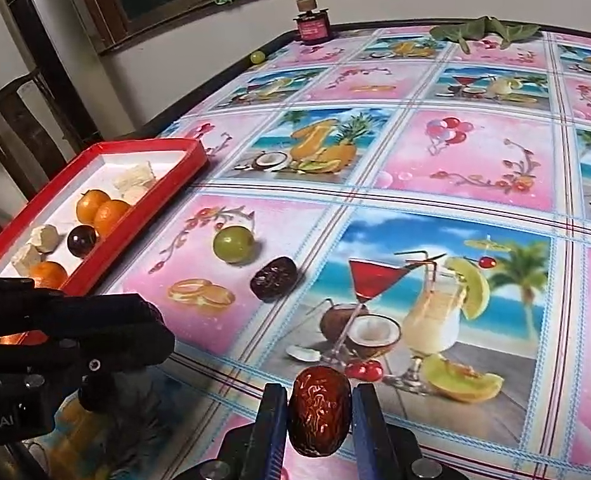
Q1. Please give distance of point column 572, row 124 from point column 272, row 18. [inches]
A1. Close to 56.9 inches.

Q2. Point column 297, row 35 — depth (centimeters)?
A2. Its depth is about 75.3 centimeters.

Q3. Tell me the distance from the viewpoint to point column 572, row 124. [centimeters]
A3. Looks like 27.0 centimeters.

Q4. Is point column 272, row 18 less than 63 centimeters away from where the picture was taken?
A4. no

